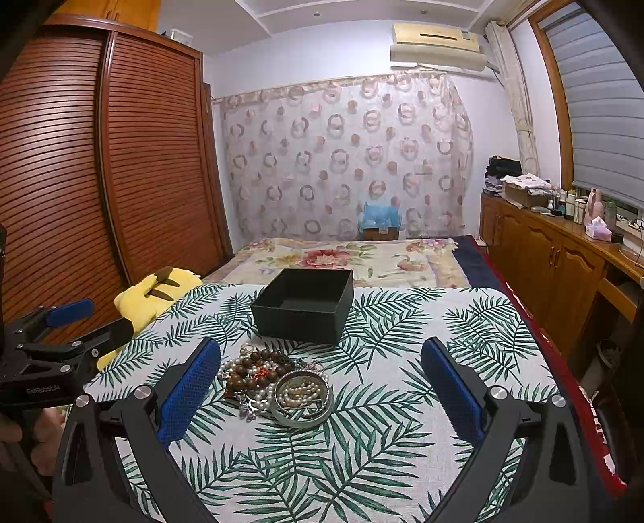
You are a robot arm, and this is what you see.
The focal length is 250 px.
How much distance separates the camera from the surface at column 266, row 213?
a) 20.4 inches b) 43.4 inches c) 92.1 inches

c) 92.1 inches

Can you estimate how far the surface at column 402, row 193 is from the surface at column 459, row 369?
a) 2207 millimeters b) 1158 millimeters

a) 2207 millimeters

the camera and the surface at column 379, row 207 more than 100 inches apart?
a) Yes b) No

b) No

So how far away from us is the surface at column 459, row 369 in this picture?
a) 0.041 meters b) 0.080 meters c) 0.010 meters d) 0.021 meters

b) 0.080 meters

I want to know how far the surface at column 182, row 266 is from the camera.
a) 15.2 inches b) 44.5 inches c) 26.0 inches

b) 44.5 inches

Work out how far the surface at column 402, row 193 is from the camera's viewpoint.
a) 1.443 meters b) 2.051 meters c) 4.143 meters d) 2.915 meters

b) 2.051 meters

